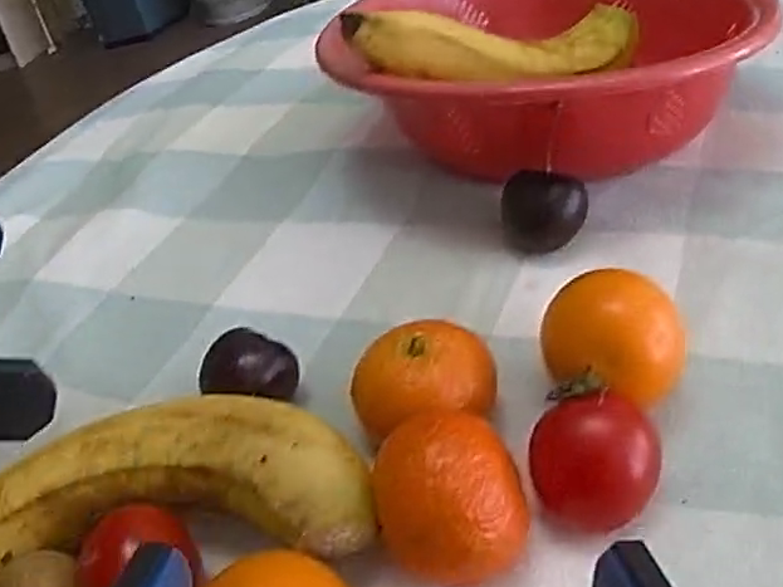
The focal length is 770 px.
### Quick one: the tomato at (596, 451) narrower than 2cm?
No

### With the red basket at (708, 15) as the reference, is the tomato at (596, 451) down or up on screen?
Down

### Does the red basket at (708, 15) have to move farther from or closer to the camera to get to the tomato at (596, 451)?
Closer

